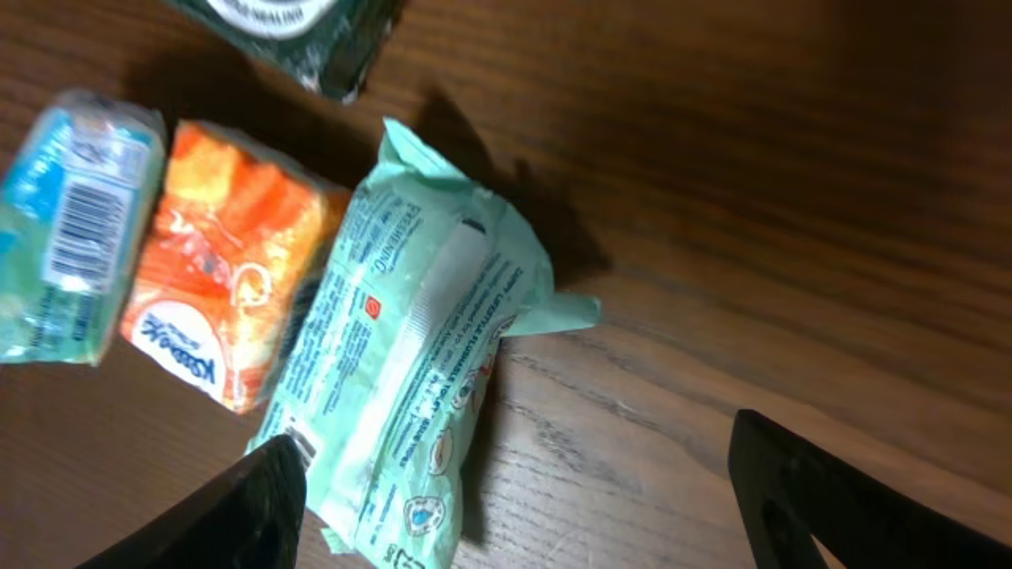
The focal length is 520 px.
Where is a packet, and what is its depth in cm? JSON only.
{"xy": [247, 218], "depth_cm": 14.2}
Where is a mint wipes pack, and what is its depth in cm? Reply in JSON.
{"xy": [437, 285], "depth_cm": 12.7}
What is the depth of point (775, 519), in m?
0.082
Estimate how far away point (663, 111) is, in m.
0.141
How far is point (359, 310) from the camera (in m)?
0.139
